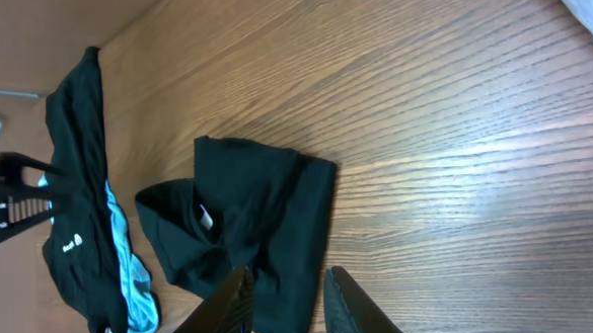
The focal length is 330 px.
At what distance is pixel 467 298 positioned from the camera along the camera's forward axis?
0.30 m

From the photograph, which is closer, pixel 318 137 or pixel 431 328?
pixel 431 328

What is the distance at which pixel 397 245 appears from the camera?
0.34 m

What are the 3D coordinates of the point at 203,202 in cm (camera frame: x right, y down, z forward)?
(-12.7, 5.0, 44.5)

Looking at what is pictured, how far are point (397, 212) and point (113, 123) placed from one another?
1.962 ft

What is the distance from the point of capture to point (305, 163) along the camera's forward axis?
392 mm

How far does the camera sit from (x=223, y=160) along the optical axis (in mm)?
421

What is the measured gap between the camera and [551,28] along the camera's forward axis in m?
0.27

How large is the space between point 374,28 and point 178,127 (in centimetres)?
34.7

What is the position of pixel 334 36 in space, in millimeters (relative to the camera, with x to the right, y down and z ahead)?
(44, -152, 384)

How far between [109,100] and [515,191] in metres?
0.72

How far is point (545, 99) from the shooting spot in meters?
0.27

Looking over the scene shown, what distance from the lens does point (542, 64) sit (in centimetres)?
27.5

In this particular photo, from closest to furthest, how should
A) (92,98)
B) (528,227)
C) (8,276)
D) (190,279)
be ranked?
(528,227) < (190,279) < (92,98) < (8,276)

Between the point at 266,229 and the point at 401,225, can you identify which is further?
the point at 266,229

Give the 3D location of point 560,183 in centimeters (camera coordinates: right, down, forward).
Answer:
(21.2, 1.4, 26.8)

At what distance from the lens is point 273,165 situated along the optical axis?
1.289 feet

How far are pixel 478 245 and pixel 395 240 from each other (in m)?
0.07

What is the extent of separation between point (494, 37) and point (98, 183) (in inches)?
27.73

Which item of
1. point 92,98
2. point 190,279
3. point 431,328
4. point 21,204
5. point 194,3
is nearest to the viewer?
point 431,328

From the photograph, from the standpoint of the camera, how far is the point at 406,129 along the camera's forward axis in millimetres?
336

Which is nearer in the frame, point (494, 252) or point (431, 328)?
point (494, 252)

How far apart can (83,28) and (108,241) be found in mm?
422
